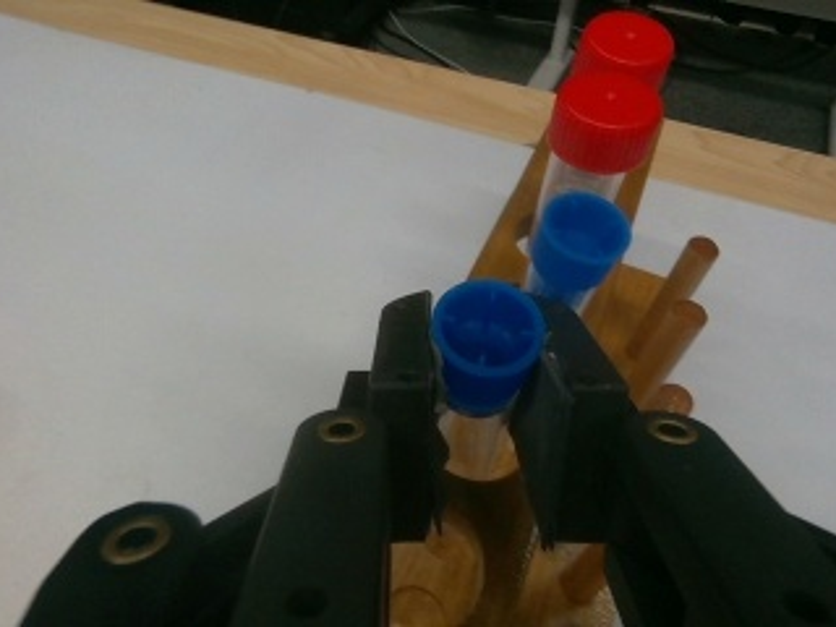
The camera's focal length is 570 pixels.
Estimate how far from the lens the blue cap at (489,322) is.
about 8.8 centimetres
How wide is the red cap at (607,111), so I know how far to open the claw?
about 2.0 centimetres
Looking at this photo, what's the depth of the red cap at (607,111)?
about 11.0 centimetres
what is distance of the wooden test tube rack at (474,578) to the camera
about 16.4 centimetres
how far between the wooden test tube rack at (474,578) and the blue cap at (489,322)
about 10.7 centimetres
